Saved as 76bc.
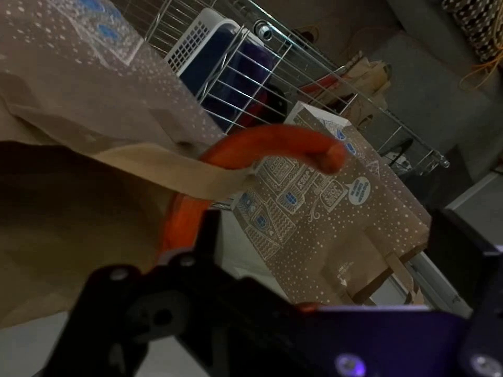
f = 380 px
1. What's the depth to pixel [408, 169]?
roughly 122.9 cm
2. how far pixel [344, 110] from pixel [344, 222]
roughly 59.5 cm
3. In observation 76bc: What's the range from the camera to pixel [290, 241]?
roughly 78.2 cm
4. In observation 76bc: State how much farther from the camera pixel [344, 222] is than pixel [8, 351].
roughly 22.0 cm
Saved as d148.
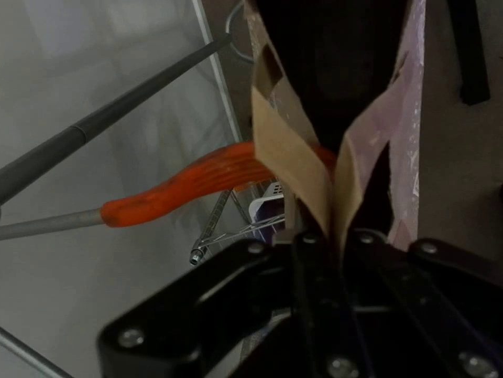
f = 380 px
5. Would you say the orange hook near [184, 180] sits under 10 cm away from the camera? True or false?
false
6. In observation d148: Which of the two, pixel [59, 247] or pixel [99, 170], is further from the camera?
pixel [99, 170]
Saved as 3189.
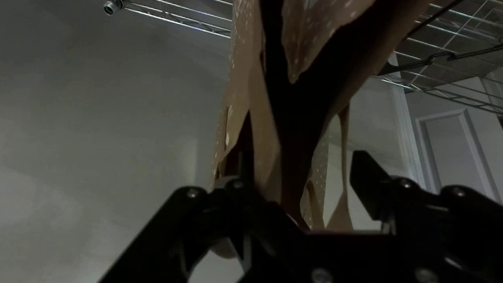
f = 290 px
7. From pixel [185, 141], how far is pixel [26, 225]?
roughly 27.0 cm
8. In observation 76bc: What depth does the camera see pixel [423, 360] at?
roughly 8.0 cm
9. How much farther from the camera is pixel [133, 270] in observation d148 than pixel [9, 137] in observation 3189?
31.0 cm
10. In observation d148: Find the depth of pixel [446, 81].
roughly 142.1 cm
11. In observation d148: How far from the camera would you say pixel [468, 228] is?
roughly 167.2 cm
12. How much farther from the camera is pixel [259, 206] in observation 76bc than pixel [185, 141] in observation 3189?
27.8 cm
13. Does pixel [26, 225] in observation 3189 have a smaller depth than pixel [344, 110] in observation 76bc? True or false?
true
